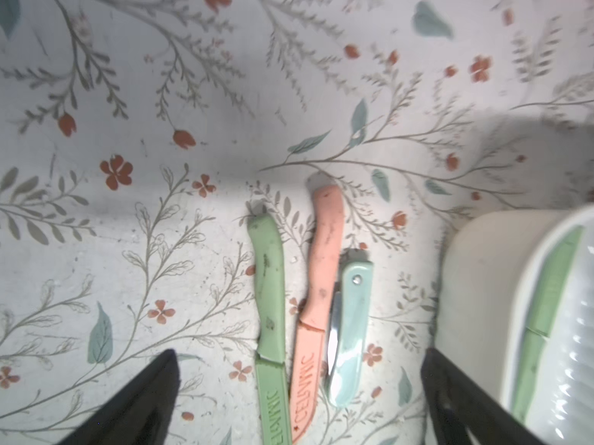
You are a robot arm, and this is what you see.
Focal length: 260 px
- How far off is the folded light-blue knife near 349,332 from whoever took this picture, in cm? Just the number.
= 16.9
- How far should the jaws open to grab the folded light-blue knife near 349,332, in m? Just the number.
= 0.024
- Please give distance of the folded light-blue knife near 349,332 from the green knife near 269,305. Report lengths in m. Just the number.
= 0.058
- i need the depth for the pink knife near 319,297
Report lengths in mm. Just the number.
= 162
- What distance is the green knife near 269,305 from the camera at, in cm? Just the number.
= 15.4
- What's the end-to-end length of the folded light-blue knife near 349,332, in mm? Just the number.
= 102
